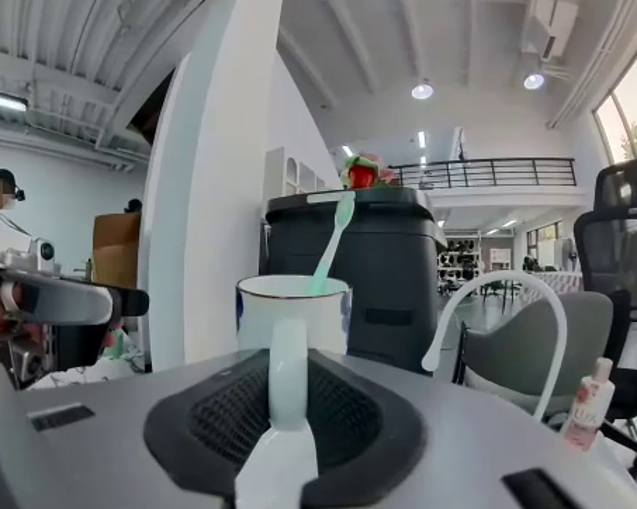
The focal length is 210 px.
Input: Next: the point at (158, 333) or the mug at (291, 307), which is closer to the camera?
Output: the mug at (291, 307)
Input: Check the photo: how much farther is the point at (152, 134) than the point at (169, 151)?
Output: 1555 mm
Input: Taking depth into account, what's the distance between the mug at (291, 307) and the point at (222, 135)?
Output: 534 mm
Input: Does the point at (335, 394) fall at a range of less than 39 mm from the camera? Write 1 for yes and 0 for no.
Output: 0
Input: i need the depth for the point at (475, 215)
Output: 5037 mm
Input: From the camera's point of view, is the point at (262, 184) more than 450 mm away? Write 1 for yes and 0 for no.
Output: 1
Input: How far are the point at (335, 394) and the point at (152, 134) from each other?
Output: 3295 mm
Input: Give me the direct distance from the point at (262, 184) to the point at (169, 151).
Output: 289 mm
